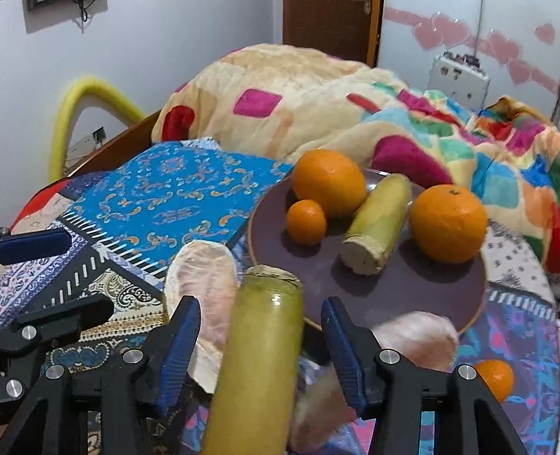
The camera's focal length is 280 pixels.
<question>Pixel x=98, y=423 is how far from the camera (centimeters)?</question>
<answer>around 9.9 cm</answer>
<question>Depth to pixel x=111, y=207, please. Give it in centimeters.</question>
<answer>around 24.3 cm</answer>
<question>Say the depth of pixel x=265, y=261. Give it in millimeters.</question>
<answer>around 181 mm</answer>
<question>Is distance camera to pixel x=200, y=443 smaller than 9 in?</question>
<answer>yes</answer>
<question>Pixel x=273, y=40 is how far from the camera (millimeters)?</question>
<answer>around 2293 mm</answer>
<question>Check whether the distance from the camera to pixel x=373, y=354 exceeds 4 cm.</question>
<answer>yes</answer>
